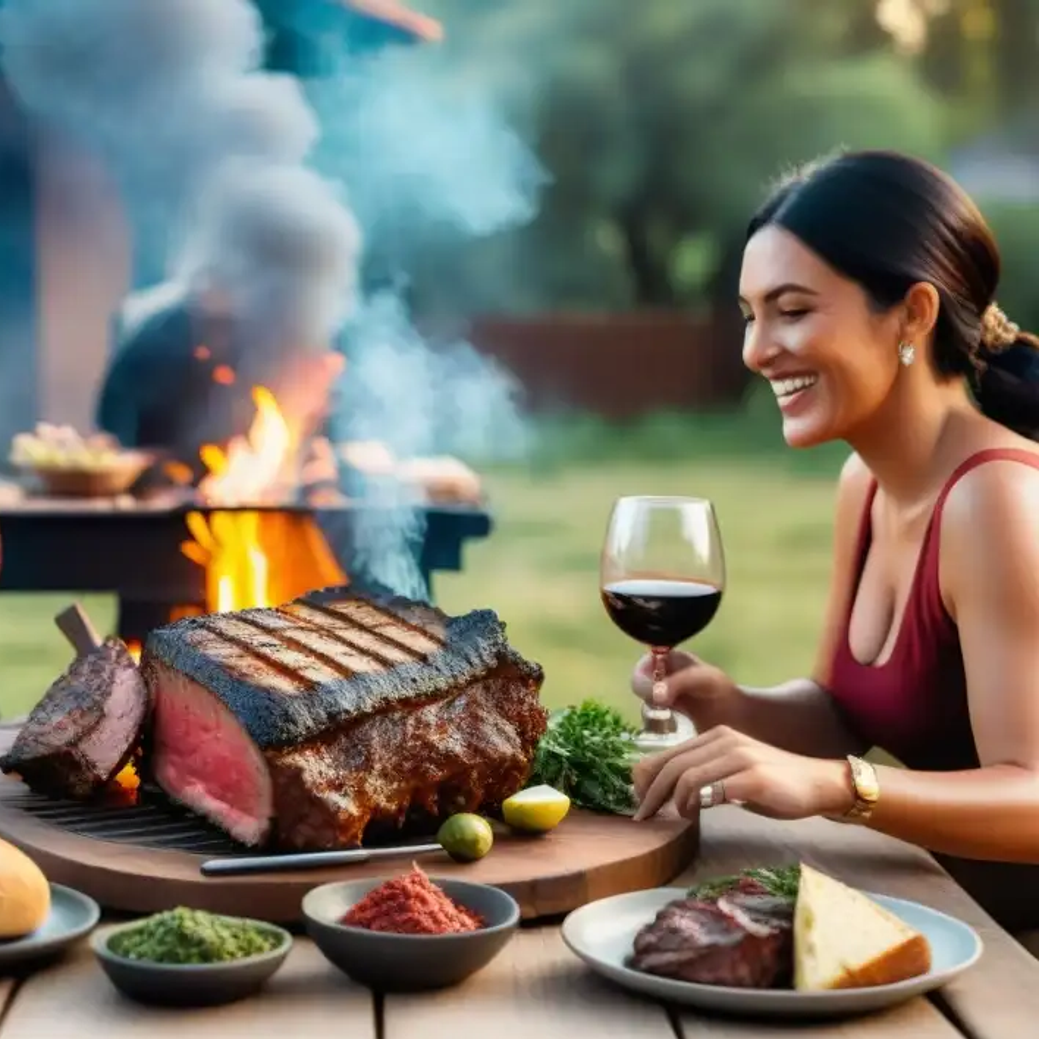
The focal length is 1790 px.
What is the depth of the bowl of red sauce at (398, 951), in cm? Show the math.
Opposite edges: (303, 922), (520, 914)
True size parallel to the image plane ≈ 20.8 cm
Size in pixels = √((520 - 303)² + (922 - 914)²) = 217 px
Distance = focal length × true size / size in pixels = 1790 × 20.8 / 217 = 171.6 cm
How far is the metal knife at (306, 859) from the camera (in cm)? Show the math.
Opposite edges: (200, 868), (442, 850)
True size parallel to the image plane ≈ 27.2 cm
Size in pixels = √((442 - 200)² + (868 - 850)²) = 243 px
Distance = focal length × true size / size in pixels = 1790 × 27.2 / 243 = 200.4 cm
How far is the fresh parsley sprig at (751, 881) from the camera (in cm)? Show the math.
Opposite edges: (689, 890), (798, 889)
True size parallel to the image plane ≈ 11.0 cm
Size in pixels = √((798 - 689)² + (890 - 889)²) = 109 px
Distance = focal length × true size / size in pixels = 1790 × 11.0 / 109 = 180.6 cm
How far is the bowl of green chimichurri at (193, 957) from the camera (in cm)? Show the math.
Opposite edges: (93, 949), (291, 949)
True size parallel to the image plane ≈ 18.4 cm
Size in pixels = 291 - 93 = 198 px
Distance = focal length × true size / size in pixels = 1790 × 18.4 / 198 = 166.3 cm
